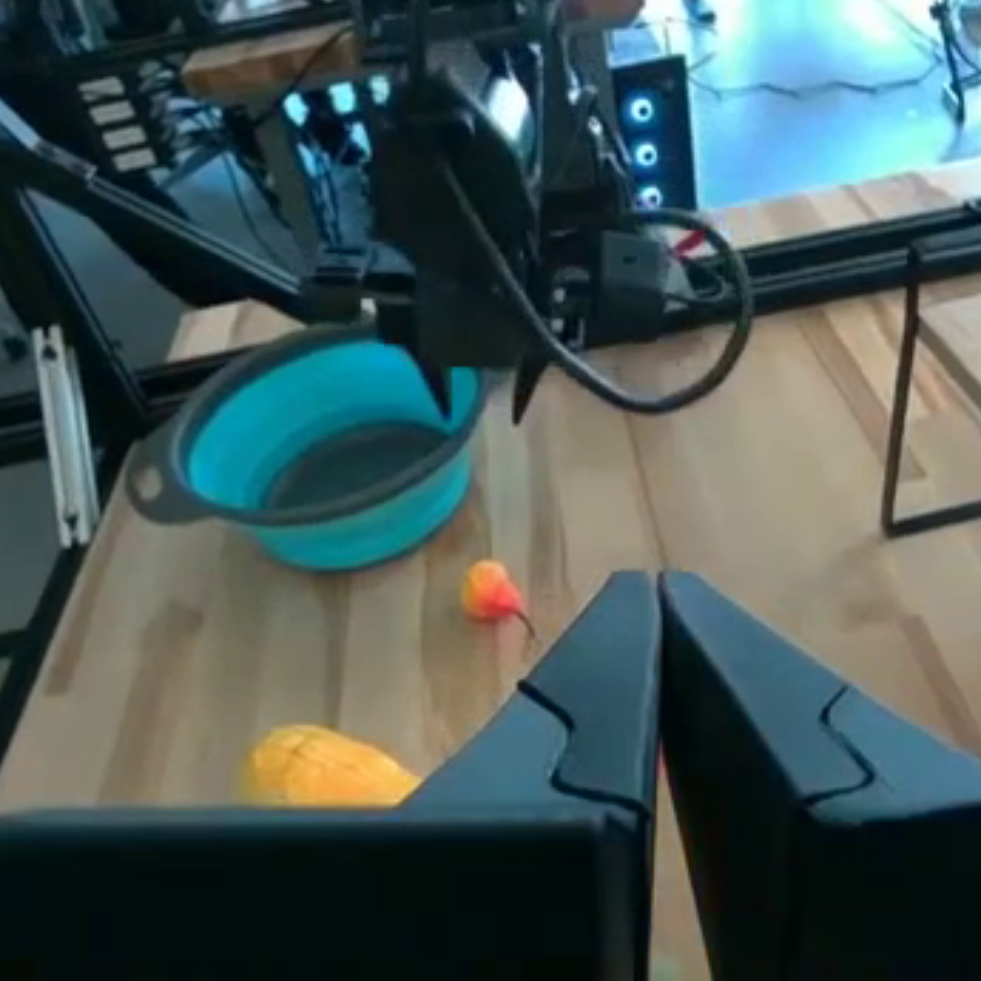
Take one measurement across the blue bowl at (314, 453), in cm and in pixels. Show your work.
Actual size: about 18.5 cm
Opposite edges: (193, 401), (466, 490)
Size in the image = sqrt((466 - 193)^2 + (490 - 401)^2) = 287 px
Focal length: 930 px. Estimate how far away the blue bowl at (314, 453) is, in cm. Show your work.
Distance = focal length * actual size / size in the image = 930 * 18.5 / 287 = 59.9 cm
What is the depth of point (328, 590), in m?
0.557
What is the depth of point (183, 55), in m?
1.539
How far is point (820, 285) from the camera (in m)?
0.704
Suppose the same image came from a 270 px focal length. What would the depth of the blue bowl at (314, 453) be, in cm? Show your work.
Distance = focal length * actual size / size in the image = 270 * 18.5 / 287 = 17.4 cm
